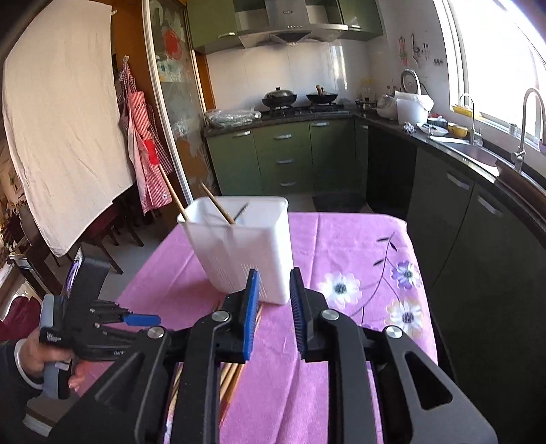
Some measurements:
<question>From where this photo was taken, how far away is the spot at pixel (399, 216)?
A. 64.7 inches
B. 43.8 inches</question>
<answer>B</answer>
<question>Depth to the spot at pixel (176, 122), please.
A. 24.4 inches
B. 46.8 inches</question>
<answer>B</answer>
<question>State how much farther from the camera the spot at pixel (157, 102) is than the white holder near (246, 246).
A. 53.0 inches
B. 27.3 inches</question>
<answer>B</answer>
